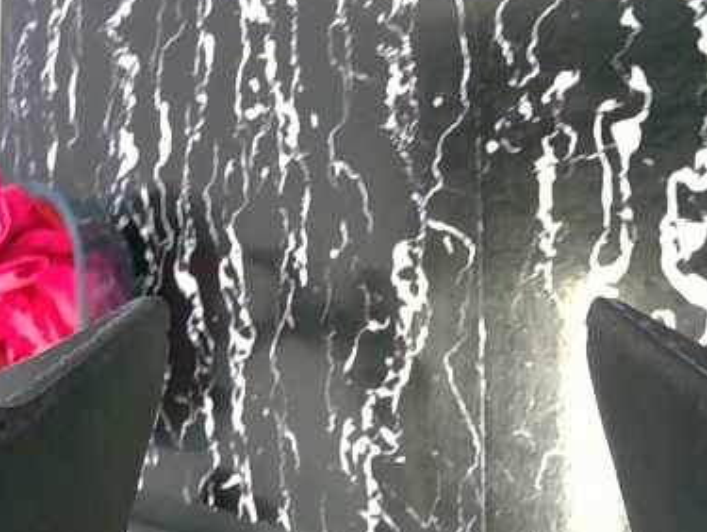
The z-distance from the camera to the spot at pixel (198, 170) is 59.7 cm.
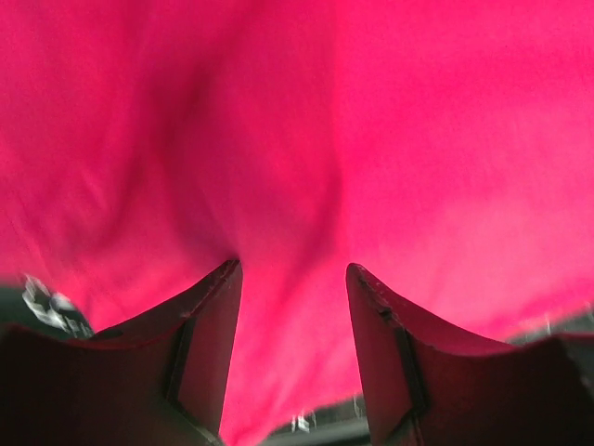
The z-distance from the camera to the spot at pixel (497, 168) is 14.4 cm.
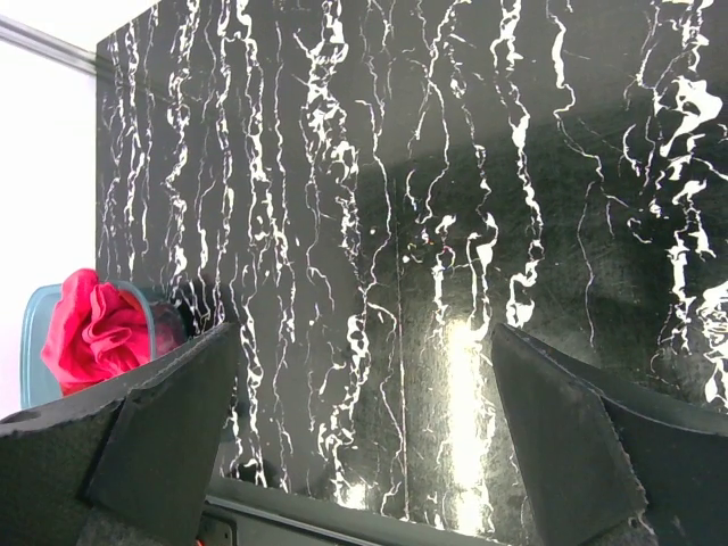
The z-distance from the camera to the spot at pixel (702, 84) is 32.0 cm.
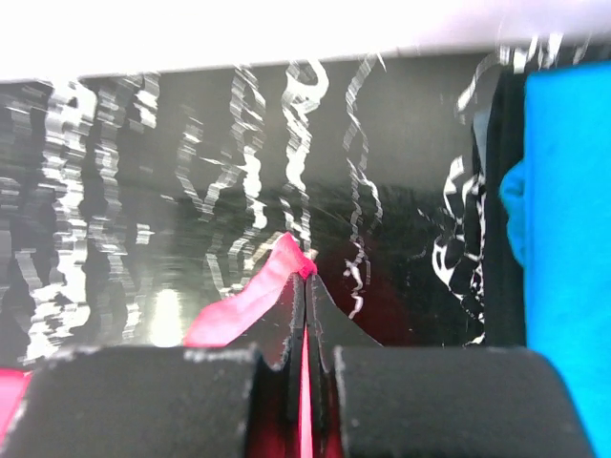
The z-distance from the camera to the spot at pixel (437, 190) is 23.6 cm.
